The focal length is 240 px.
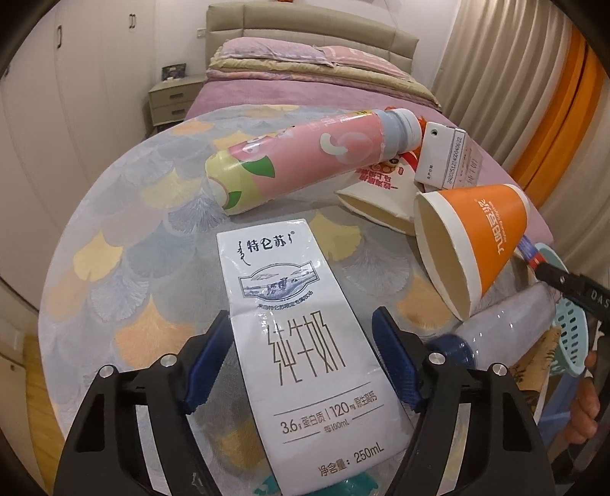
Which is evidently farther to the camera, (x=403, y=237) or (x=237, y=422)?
(x=403, y=237)

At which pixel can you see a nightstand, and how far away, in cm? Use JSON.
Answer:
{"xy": [169, 97], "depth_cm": 132.9}

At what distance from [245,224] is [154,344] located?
0.111 m

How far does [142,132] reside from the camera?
4.615ft

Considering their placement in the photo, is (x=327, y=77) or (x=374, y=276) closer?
(x=374, y=276)

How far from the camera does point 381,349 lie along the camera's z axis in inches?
3.86

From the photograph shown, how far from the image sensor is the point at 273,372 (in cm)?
8.7

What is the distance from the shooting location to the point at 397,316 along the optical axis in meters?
0.155

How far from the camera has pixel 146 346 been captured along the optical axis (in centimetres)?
11.8

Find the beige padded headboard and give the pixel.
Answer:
(305, 19)

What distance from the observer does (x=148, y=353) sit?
4.57 inches

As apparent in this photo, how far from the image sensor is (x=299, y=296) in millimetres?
111

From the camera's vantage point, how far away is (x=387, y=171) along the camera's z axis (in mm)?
186

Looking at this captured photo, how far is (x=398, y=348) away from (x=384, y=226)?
13.8cm

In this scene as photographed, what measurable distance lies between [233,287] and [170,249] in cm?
8.2

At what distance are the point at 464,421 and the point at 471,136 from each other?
2436mm

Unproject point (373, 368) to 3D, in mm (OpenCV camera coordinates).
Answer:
(29, 49, 89)

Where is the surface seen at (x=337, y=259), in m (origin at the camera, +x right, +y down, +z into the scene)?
(0.023, 0.004, 0.174)

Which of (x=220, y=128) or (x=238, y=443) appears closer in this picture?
(x=238, y=443)
